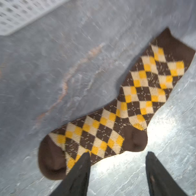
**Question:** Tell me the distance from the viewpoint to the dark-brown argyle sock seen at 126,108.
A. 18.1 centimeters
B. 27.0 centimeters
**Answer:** A.

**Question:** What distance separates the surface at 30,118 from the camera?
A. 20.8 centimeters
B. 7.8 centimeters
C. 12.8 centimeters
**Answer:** A.

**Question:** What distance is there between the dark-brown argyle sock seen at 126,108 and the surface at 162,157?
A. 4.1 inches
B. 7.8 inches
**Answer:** A.

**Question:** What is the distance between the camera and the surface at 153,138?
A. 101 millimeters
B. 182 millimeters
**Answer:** B.

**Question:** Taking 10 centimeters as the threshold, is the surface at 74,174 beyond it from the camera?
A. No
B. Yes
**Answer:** A.

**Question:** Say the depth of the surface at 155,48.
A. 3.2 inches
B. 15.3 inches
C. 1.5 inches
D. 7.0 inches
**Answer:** D.

